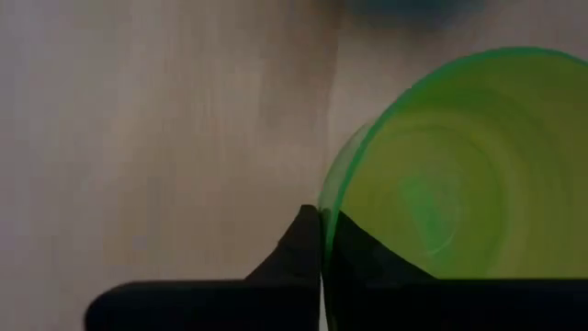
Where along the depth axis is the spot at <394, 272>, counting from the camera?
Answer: About 6.1 cm.
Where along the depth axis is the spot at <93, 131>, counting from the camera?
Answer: About 17.1 cm.
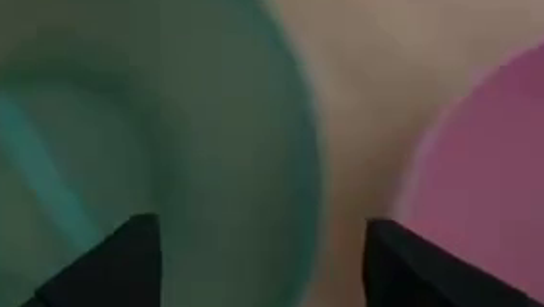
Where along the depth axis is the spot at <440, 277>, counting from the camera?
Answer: About 8.3 cm.
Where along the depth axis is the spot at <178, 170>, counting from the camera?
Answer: About 23.2 cm.
